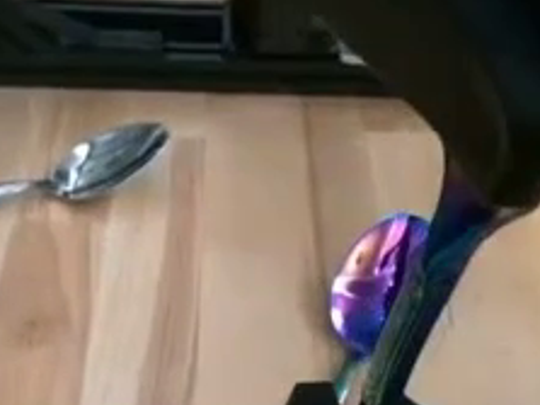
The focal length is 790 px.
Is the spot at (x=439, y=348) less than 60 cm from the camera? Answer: Yes
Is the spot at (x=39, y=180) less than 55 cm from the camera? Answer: Yes
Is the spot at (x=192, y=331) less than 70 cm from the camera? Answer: Yes
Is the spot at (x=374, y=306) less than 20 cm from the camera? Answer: No
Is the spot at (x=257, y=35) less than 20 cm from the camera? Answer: No
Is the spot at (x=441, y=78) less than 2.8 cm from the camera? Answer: No
